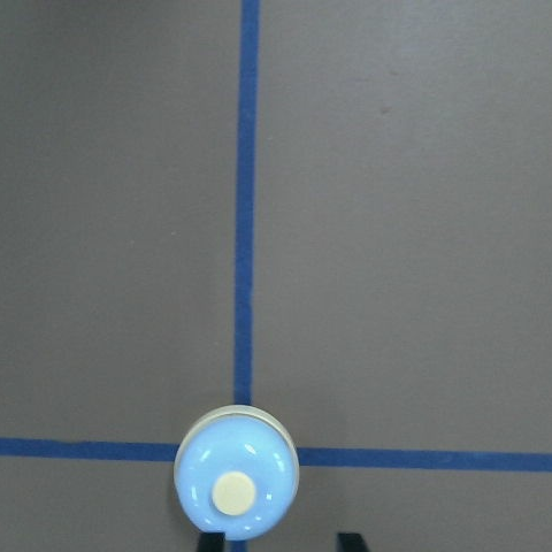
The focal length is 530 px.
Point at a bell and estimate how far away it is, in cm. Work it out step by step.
Location: (236, 474)
Edge pixels: (175, 472), (298, 472)
Size in the image = 298 - 175 = 123 px
Actual size ≈ 6.0 cm
Distance from the camera = focal length * actual size / size in the image = 530 * 6.0 / 123 = 25.9 cm
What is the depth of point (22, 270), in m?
0.292
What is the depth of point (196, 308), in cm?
28.6
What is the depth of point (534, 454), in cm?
27.4
